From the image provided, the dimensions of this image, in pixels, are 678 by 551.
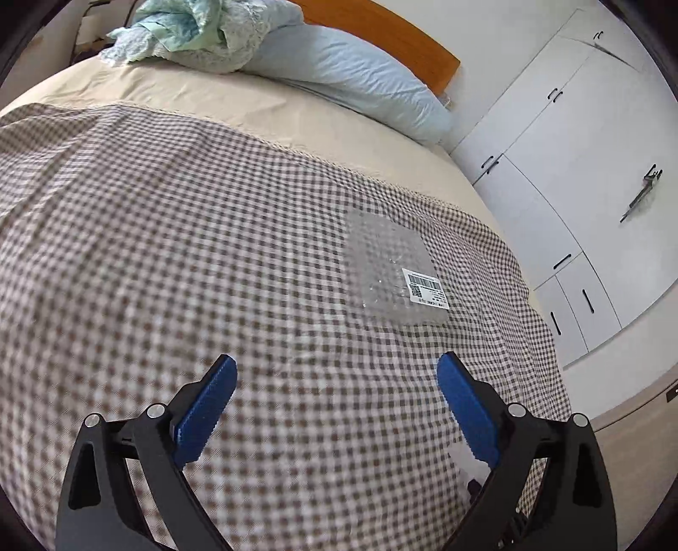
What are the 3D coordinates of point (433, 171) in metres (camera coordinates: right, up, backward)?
(0.325, 0.379, -0.769)

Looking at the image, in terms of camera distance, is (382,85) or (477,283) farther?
(382,85)

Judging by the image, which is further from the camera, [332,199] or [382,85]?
[382,85]

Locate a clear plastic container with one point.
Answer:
(391,271)

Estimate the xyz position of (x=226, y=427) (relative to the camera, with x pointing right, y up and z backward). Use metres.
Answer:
(-0.077, -0.099, -0.152)

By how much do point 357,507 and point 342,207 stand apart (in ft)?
1.177

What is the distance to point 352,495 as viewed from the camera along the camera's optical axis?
0.158 metres

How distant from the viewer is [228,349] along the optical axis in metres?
0.186

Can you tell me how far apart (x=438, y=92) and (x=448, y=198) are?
1.166 m

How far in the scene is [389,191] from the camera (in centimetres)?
48.0

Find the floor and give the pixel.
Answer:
[636, 444]

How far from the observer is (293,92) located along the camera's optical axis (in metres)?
0.649

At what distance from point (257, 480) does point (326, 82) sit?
983mm

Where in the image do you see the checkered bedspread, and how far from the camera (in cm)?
(169, 254), 19.9 cm

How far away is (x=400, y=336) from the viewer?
11.10 inches

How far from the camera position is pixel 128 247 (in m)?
0.175

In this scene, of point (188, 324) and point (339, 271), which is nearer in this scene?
point (188, 324)

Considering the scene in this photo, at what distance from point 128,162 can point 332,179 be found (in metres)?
0.310

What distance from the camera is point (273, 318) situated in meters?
0.223

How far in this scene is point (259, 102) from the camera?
0.486 metres
